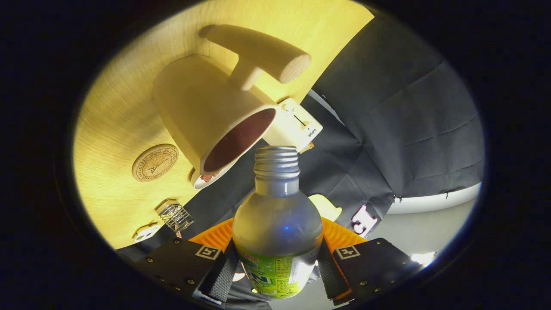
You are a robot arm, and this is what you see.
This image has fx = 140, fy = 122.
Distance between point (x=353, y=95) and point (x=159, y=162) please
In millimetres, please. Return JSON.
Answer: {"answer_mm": 931}
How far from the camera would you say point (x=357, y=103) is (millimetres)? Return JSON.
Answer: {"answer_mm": 695}
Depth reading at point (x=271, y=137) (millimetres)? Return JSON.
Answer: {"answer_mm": 478}
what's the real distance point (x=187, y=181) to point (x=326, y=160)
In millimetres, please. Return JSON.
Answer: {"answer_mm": 730}
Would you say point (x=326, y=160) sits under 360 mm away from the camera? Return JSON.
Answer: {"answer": false}
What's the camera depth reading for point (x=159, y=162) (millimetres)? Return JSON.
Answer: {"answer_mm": 167}
